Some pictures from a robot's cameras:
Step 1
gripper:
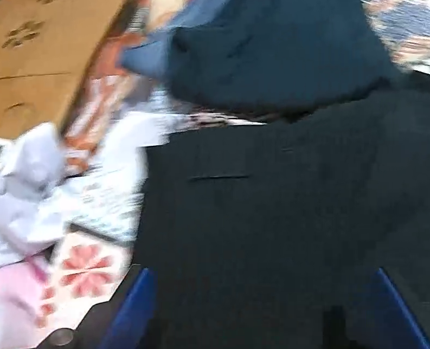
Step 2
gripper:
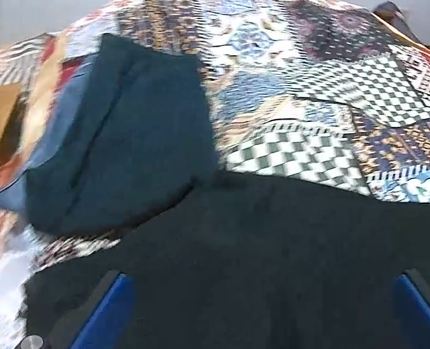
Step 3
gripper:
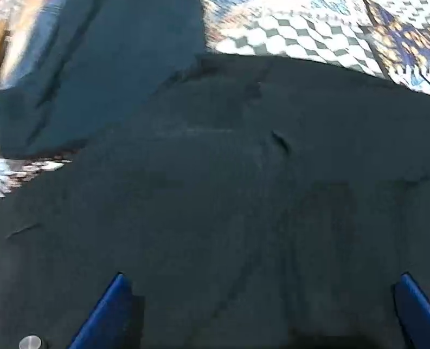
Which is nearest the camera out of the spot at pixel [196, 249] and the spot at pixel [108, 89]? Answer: The spot at pixel [196, 249].
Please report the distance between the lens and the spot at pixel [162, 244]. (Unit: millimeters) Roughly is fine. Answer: It's 154 mm away.
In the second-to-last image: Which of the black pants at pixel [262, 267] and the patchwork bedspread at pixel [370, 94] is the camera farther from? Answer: The patchwork bedspread is farther.
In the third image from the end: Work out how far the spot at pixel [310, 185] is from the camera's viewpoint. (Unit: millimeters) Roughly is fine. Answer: Roughly 208 mm from the viewpoint.
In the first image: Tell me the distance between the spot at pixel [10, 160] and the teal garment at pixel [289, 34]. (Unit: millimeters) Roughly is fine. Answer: 332 mm or so.
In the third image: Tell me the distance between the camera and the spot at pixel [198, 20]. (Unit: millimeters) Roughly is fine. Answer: It's about 397 mm away.
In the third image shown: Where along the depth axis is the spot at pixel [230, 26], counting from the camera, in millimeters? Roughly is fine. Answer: It's roughly 337 mm from the lens.
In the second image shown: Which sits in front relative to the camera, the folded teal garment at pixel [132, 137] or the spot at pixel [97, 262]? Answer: Looks like the spot at pixel [97, 262].
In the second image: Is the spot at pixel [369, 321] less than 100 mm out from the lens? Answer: No.
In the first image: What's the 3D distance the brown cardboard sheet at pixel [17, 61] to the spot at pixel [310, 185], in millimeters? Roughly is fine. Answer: Roughly 455 mm in a straight line.
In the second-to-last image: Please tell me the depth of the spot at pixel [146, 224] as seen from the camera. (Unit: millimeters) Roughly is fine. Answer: 302 mm, roughly.
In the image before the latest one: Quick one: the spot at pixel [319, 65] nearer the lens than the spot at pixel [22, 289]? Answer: No.
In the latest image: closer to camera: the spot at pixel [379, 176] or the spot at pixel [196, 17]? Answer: The closer one is the spot at pixel [379, 176].
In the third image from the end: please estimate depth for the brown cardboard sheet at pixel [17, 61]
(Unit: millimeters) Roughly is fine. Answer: Roughly 419 mm.
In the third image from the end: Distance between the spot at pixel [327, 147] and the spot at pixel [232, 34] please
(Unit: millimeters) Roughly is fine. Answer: Approximately 190 mm.
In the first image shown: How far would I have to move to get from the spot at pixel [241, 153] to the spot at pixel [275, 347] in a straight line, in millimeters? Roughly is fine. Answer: Straight line: 141 mm.
